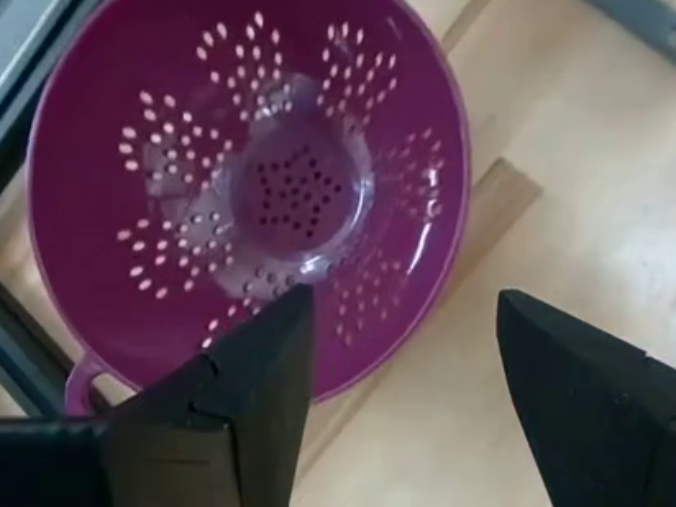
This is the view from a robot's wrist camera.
[request] how far left-right is the colander relative to the hand
A: 6 cm right
B: 6 cm left
[reply] B
[request] After a 7 cm push forward along its pointing axis, is the end effector still shy of the colander?
A: No
B: Yes
[reply] B
